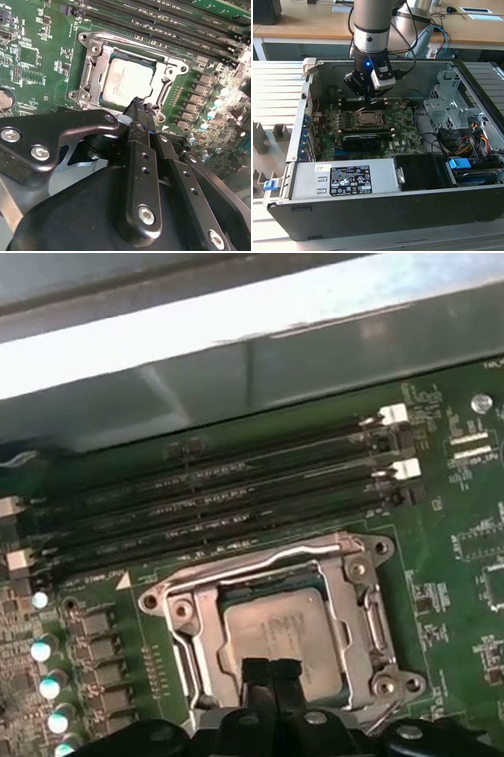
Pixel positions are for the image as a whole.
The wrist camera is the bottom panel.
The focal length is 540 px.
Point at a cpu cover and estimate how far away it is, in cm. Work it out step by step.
Pixel: (363, 612)
Edge pixels: (179, 669), (387, 622)
Span in pixels = √((387 - 179)² + (669 - 622)²) = 213 px
True span ≈ 8.3 cm
Distance from the camera = focal length × true span / span in pixels = 540 × 8.3 / 213 = 21.0 cm
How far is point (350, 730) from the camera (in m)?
0.11
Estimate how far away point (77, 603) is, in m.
0.21
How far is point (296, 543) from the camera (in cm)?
21.2
